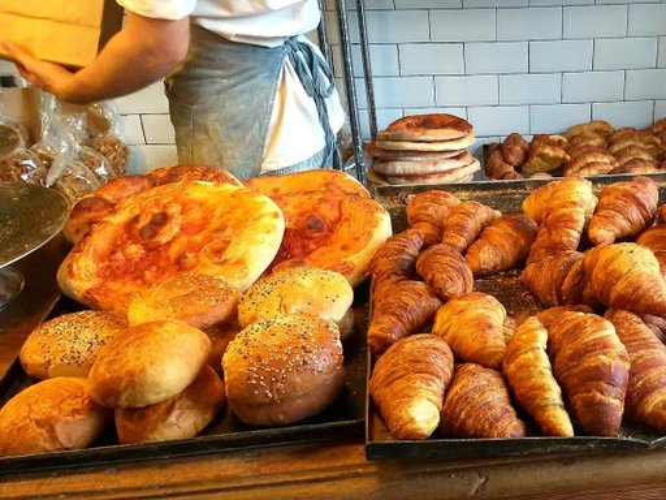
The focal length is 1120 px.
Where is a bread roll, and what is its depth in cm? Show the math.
Pixel: (147, 363)
Endpoints: (90, 388), (207, 337)
Size in pixels = √((207 - 90)² + (388 - 337)²) = 128 px
Actual size ≈ 12.5 cm
Depth = focal length × actual size / size in pixels = 1120 × 12.5 / 128 = 109.4 cm
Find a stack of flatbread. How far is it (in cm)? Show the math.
Pixel: (423, 151)
Endpoints: (371, 156), (474, 141)
Size in pixels = √((474 - 371)² + (156 - 141)²) = 104 px
Actual size ≈ 20.8 cm
Depth = focal length × actual size / size in pixels = 1120 × 20.8 / 104 = 224.0 cm
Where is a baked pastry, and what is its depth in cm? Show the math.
Pixel: (172, 241)
Endpoints: (57, 275), (281, 212)
Size in pixels = √((281 - 57)² + (275 - 212)²) = 233 px
Actual size ≈ 28.6 cm
Depth = focal length × actual size / size in pixels = 1120 × 28.6 / 233 = 137.5 cm
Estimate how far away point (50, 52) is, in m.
1.589
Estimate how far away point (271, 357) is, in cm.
111.4
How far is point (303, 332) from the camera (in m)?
1.146
